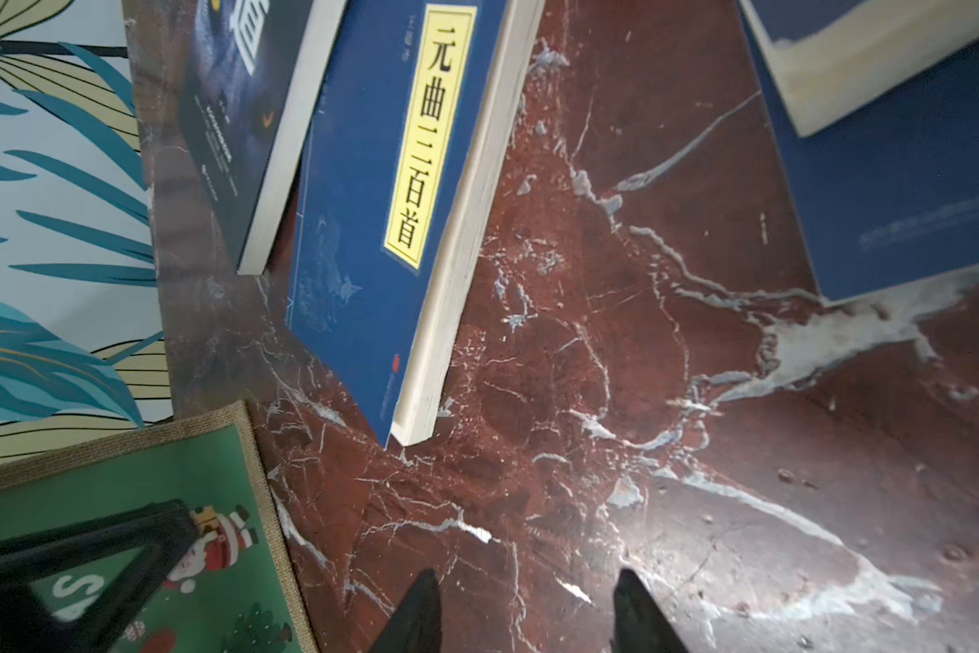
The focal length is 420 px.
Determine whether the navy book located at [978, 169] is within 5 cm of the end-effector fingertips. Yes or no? No
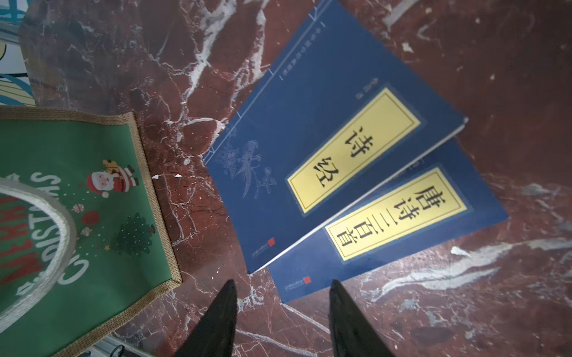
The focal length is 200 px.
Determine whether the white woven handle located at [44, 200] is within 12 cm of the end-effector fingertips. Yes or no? No
